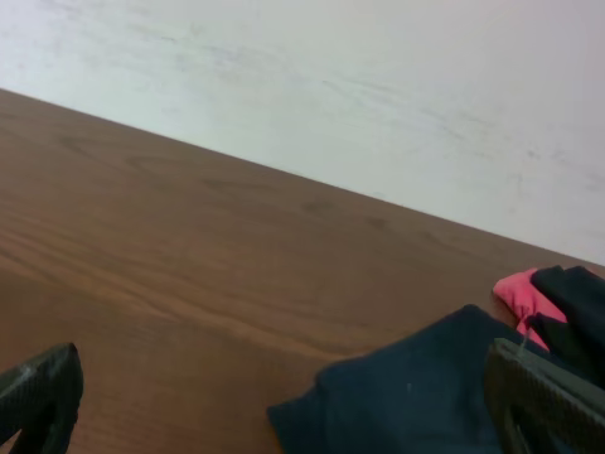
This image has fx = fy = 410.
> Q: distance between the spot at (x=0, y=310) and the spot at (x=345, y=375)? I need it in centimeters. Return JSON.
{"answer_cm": 25.6}
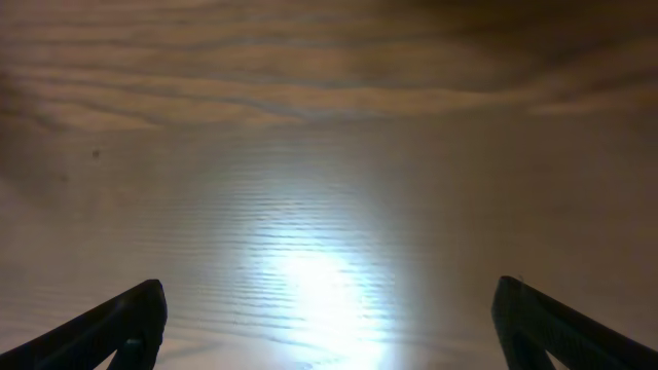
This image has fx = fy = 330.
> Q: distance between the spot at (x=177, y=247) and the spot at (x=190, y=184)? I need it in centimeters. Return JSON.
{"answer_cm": 5.3}
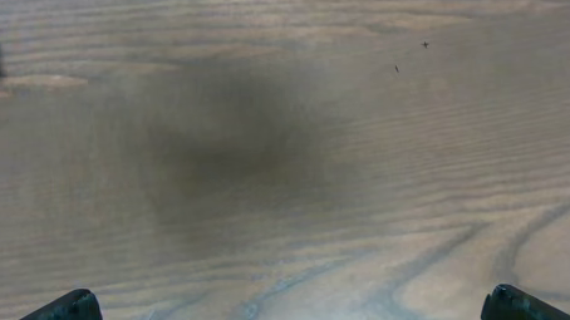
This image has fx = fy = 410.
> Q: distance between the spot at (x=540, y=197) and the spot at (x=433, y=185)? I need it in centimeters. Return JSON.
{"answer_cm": 8.9}
